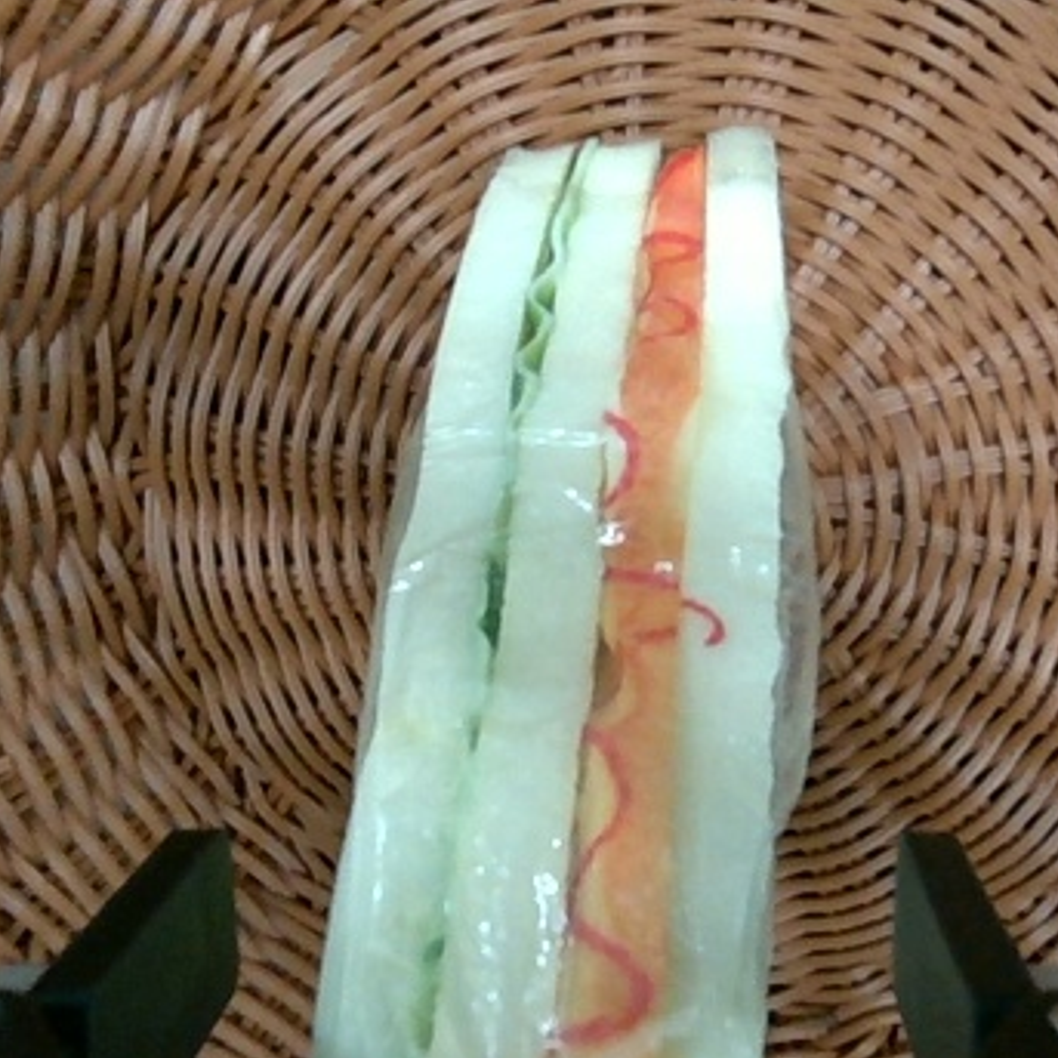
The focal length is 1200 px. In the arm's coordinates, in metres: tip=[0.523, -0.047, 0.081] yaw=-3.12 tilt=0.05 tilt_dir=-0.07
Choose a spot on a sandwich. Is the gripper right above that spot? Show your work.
Sandwich: pixel (596, 707)
Spot straight below the gripper: (573, 858)
Gap right in the picture ≈ 0.007 m
Gap up in the picture ≈ 0.028 m
Picture right, in the arm's axes = (cos(yaw), sin(yaw)) = (cos(-3.12), sin(-3.12)) = (-1.000, -0.022)
Picture up, in the arm's axes = (-sin(yaw), cos(yaw)) = (0.022, -1.000)
Move = gap right × picture right + gap up × picture up = 0.007 × (-1.000, -0.022) + 0.028 × (0.022, -1.000) = (-0.006, -0.028) m
New position = tip + move = (0.523, -0.047) + (-0.006, -0.028) = (0.517, -0.075) m
Length of the move = √((-0.006)² + (-0.028)²) = 0.029 m
Lined up (within 0.02 m)? 0.029 ≥ 0.02, so no
